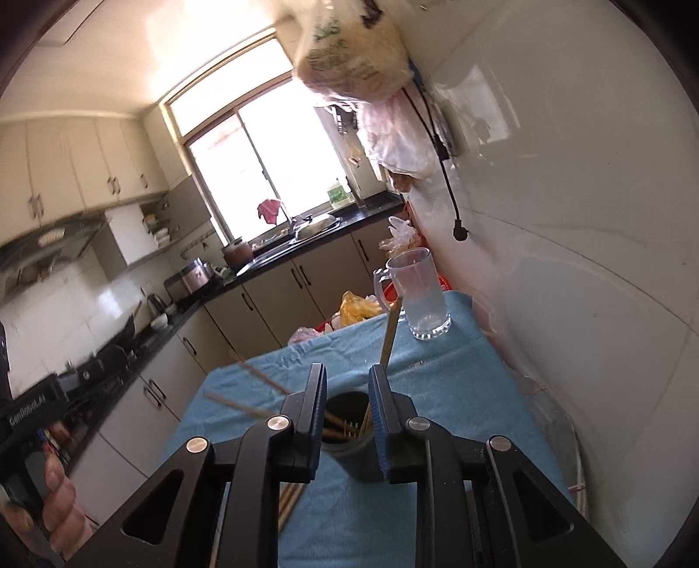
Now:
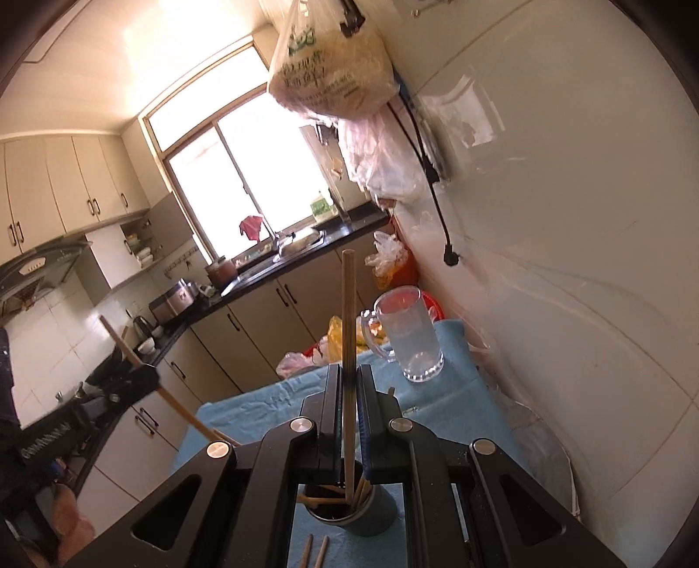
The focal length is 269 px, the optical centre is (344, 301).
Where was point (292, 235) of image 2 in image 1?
[308, 219]
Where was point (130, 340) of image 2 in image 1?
[142, 317]
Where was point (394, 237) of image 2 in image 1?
[408, 222]
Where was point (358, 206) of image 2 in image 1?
[375, 195]
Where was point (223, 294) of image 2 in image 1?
[238, 274]
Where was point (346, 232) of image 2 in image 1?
[362, 217]
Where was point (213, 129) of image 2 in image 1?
[234, 116]
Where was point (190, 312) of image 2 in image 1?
[204, 291]
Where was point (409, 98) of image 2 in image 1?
[421, 83]
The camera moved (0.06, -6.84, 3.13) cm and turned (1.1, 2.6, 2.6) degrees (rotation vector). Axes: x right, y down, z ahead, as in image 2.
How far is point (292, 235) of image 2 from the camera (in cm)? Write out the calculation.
Same point in image 1: (308, 219)
Lens distortion: small
Without the rotation = (308, 219) rotated by (-1.1, -2.6, -2.6) degrees = (292, 226)
Shift in y = 226 - 235 = -9 px, too small to triangulate
Depth by eye ≈ 166.2 cm
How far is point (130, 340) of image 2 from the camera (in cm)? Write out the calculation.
Same point in image 1: (142, 317)
Lens distortion: too large to triangulate
Depth by eye ≈ 149.2 cm
